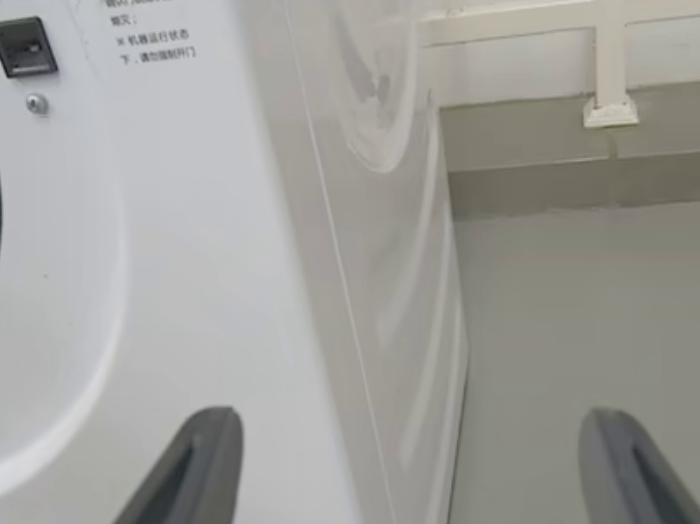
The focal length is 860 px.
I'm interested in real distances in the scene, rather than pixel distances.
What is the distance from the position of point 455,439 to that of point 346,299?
1.224 ft

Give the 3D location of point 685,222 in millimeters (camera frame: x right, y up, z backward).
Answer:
(395, 47, -1010)

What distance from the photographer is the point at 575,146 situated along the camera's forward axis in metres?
1.086

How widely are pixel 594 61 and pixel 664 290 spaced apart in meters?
0.389

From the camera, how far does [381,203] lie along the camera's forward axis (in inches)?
19.20

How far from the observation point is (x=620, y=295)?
0.902m

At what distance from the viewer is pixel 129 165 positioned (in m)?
0.332

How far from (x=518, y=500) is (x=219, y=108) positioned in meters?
0.477

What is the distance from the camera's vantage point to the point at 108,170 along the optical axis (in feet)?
1.155

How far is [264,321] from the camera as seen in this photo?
35.8cm

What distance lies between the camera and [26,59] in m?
0.335

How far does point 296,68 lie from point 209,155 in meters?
0.051

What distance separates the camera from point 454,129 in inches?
46.51

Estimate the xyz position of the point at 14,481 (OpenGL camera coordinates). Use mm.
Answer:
(-171, -113, -446)

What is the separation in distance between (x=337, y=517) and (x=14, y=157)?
21.7 cm

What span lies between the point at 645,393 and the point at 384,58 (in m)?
0.418

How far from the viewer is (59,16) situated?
32.2 centimetres

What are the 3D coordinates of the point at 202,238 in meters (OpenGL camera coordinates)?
(-0.057, 0.009, -0.342)
